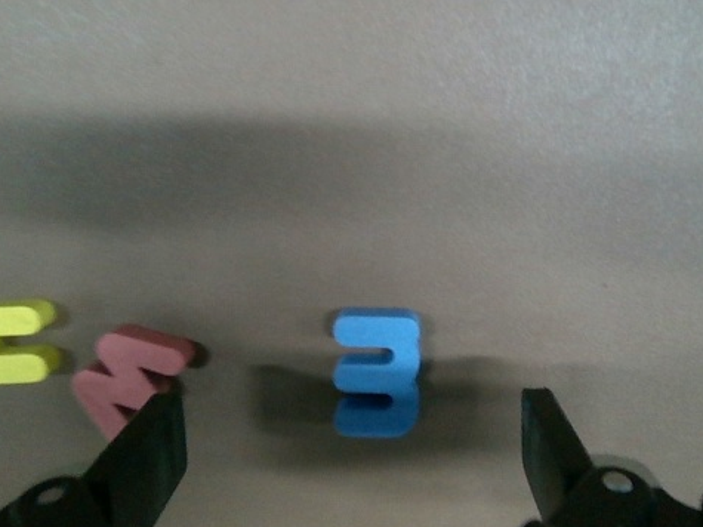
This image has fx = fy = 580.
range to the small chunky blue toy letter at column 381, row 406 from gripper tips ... 0.8 cm
